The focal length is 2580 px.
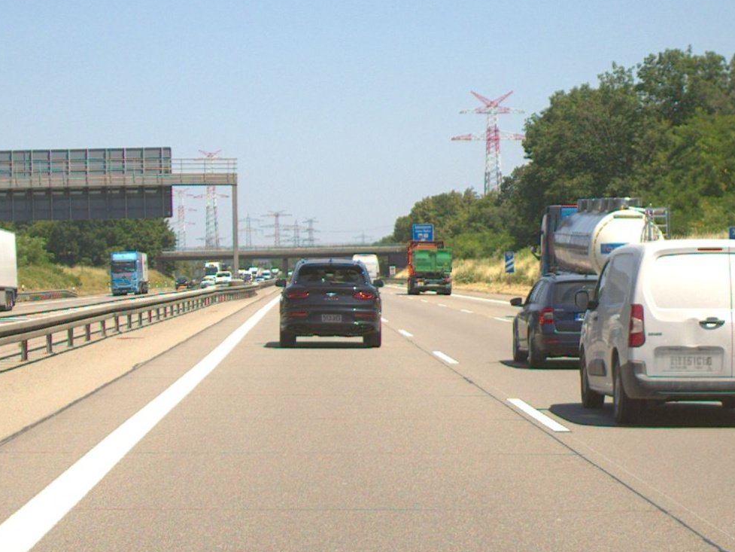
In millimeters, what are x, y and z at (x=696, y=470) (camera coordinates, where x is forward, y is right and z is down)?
(19579, 2490, 1464)

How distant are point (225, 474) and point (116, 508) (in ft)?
10.2

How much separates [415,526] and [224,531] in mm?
1159

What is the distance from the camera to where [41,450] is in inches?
823

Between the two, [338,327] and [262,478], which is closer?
[262,478]

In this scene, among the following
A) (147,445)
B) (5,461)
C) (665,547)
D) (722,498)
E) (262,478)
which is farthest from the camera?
(147,445)

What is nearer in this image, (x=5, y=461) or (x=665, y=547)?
(x=665, y=547)

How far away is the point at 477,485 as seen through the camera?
59.5ft

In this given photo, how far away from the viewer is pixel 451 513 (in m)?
16.0

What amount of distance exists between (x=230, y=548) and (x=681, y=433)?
10435 mm

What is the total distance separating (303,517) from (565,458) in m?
5.16

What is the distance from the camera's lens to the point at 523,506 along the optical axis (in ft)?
54.0

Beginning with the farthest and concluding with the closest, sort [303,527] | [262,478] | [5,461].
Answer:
[5,461], [262,478], [303,527]

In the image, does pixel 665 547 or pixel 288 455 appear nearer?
pixel 665 547

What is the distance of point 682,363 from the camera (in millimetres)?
23348

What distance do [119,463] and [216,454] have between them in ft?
3.61

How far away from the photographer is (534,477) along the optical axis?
18.7m

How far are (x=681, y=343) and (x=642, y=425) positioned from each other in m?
1.88

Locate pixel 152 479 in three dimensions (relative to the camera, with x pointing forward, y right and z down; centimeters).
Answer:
(1837, -153, 144)

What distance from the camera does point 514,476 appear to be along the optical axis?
1896cm

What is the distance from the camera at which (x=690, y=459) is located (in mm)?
20523

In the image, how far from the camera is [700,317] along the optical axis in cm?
2335

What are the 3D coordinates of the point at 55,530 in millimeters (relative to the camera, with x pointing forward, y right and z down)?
(14835, -1800, 1459)
